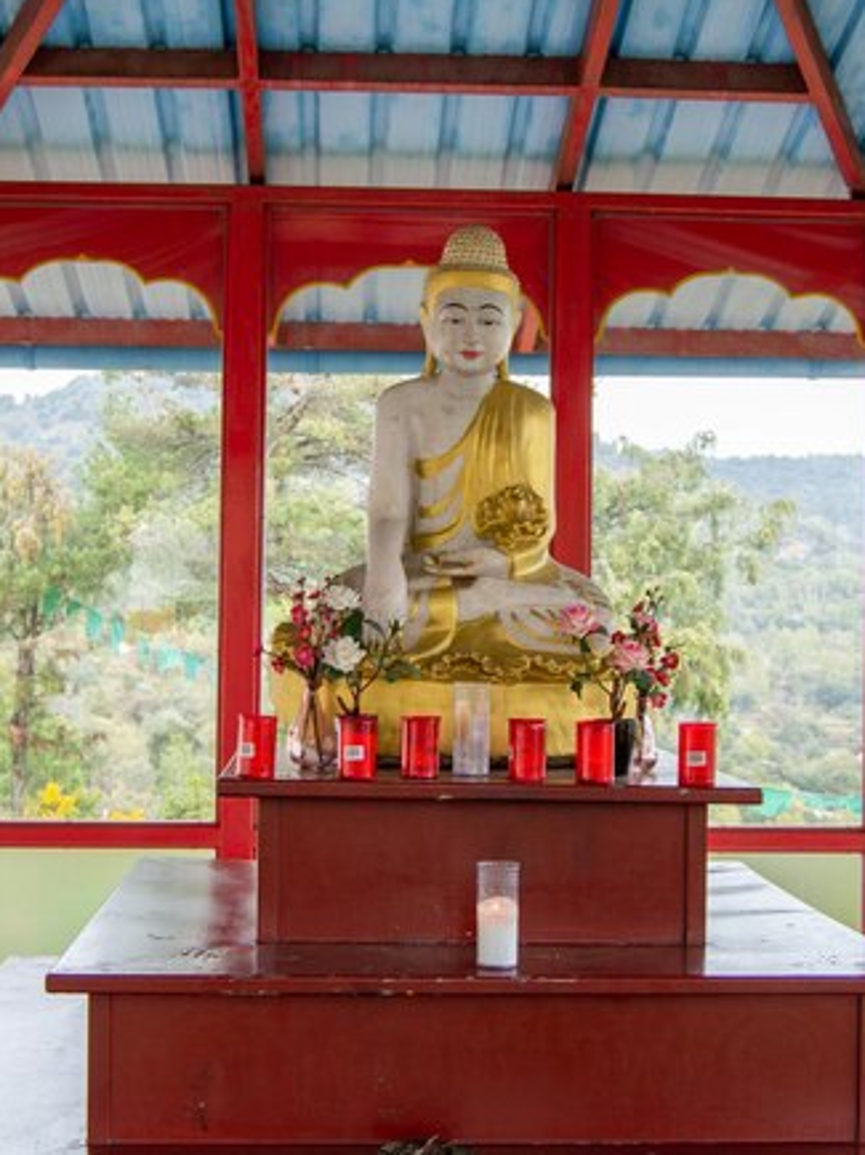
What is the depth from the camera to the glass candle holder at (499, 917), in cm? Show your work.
Edge pixels: (497, 860), (497, 972)
True span parallel to the image plane ≈ 18.7 cm
Span in the image = 972 - 860 = 112 px
Focal length ≈ 1610 px
Distance from the camera = focal length × true span / span in the image = 1610 × 18.7 / 112 = 268.8 cm
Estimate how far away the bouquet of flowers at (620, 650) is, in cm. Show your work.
Edge pixels: (599, 607), (619, 720)
True span parallel to the image plane ≈ 23.0 cm
Span in the image = √((619 - 599)² + (720 - 607)²) = 115 px
Distance from the camera = focal length × true span / span in the image = 1610 × 23.0 / 115 = 322.0 cm
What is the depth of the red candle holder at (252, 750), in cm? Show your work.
Edge pixels: (257, 713), (254, 779)
True span parallel to the image plane ≈ 12.6 cm
Span in the image = √((257 - 254)² + (779 - 713)²) = 66 px
Distance from the camera = focal length × true span / span in the image = 1610 × 12.6 / 66 = 307.4 cm
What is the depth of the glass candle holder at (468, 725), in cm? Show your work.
Edge pixels: (471, 683), (471, 778)
True span parallel to the image plane ≈ 18.4 cm
Span in the image = 778 - 683 = 95 px
Distance from the camera = focal length × true span / span in the image = 1610 × 18.4 / 95 = 311.8 cm
